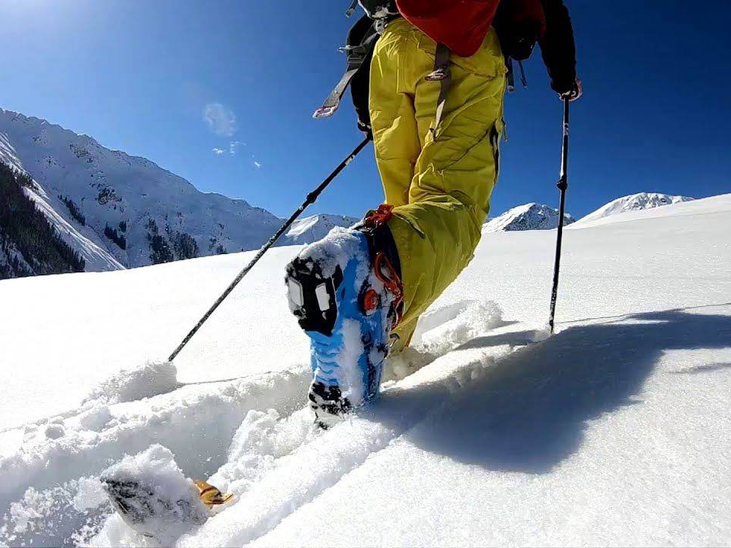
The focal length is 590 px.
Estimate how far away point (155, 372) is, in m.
1.402
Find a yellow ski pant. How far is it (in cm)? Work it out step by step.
Position in the image: (435, 159)
Edges: (403, 346), (435, 45)
Span in pixels = sqrt((435 - 403)^2 + (346 - 45)^2) = 303 px
Actual span: about 73.4 cm
Depth = focal length * actual span / span in pixels = 590 * 73.4 / 303 = 142.9 cm
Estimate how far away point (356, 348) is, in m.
1.068
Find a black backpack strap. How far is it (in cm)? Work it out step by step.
Position in the image: (351, 68)
Edges: (323, 117), (375, 23)
Span in pixels = sqrt((375 - 323)^2 + (117 - 23)^2) = 107 px
Actual span: about 32.7 cm
Depth = focal length * actual span / span in pixels = 590 * 32.7 / 107 = 180.3 cm
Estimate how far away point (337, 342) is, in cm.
105.5
